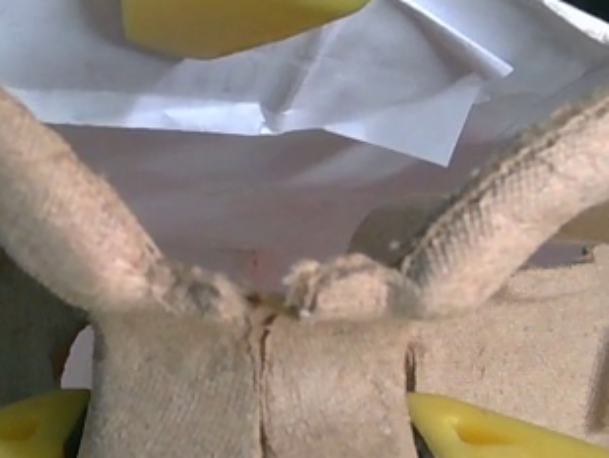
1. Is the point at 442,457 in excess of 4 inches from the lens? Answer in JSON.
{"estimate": false}
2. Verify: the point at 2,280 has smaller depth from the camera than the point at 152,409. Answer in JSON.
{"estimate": false}
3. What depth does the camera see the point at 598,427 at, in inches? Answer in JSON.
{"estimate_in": 4.6}
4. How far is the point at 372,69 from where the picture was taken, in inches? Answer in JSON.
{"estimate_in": 5.4}
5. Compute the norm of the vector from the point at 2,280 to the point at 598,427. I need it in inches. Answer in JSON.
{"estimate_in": 3.3}
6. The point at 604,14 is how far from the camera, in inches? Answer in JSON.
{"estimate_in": 13.1}
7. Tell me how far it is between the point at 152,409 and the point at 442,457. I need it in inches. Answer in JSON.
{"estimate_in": 1.2}
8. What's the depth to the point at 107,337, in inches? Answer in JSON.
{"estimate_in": 2.5}
